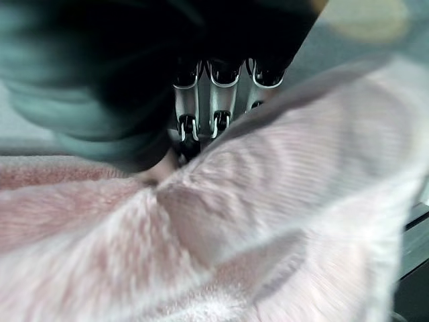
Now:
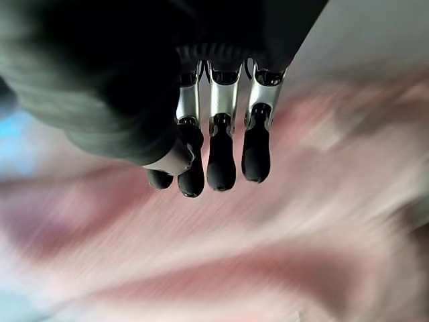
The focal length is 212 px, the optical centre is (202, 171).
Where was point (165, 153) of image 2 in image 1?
on the gripper
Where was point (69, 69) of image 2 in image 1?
on the gripper
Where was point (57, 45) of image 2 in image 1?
on the gripper
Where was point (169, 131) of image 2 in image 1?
on the gripper
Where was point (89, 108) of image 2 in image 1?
on the gripper
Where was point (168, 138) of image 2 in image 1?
on the gripper
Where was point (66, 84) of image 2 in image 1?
on the gripper
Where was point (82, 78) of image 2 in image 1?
on the gripper
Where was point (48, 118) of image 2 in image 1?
on the gripper
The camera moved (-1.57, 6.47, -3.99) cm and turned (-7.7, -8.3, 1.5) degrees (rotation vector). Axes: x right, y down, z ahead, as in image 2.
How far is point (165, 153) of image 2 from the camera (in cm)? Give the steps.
Same point in image 1: it moves with the camera, so can't triangulate
Estimated depth ≈ 8.7 cm
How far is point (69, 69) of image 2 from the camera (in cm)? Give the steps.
Same point in image 1: it moves with the camera, so can't triangulate
Estimated depth ≈ 4.9 cm
